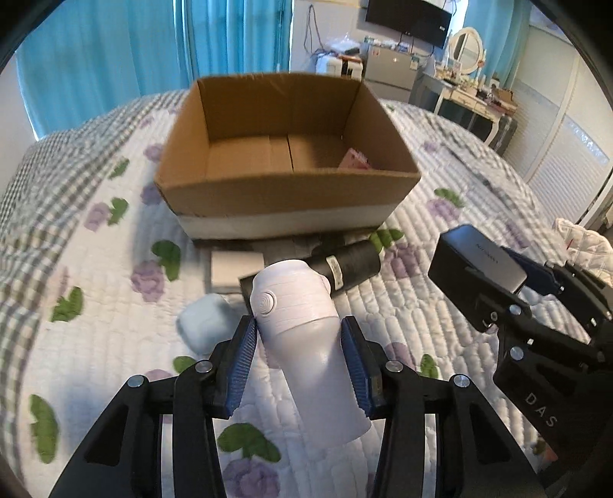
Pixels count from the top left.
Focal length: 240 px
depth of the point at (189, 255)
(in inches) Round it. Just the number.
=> 9
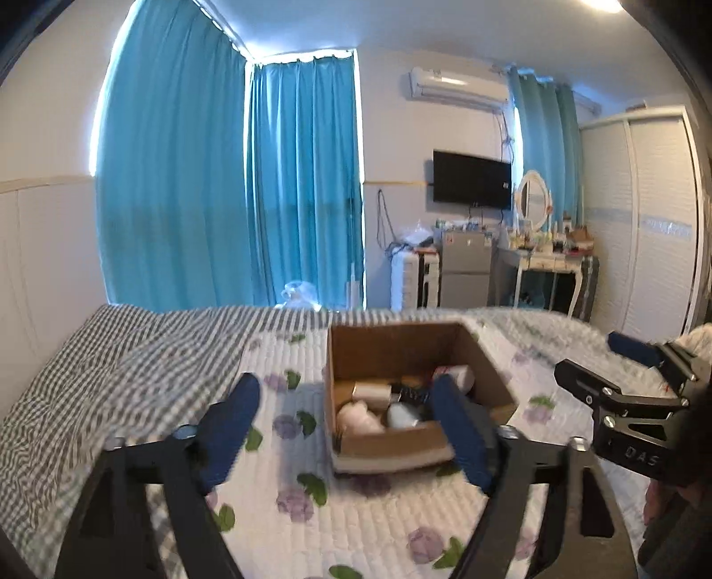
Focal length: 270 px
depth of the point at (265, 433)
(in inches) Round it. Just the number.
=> 12
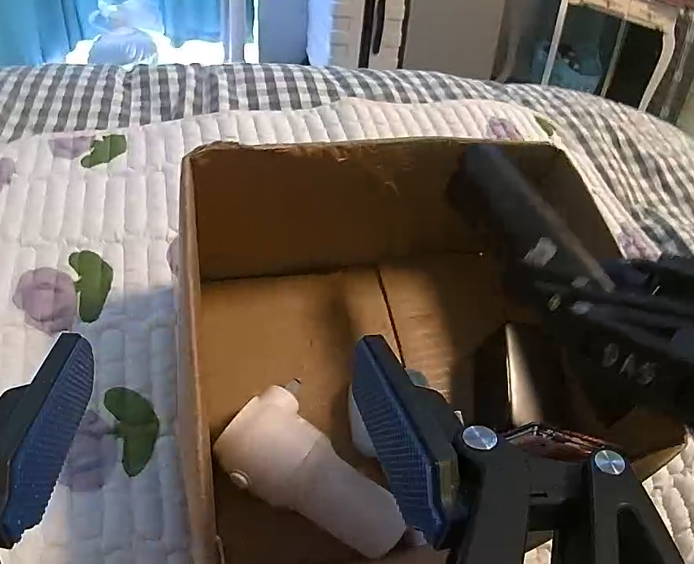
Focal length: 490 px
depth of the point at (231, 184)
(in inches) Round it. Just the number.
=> 8
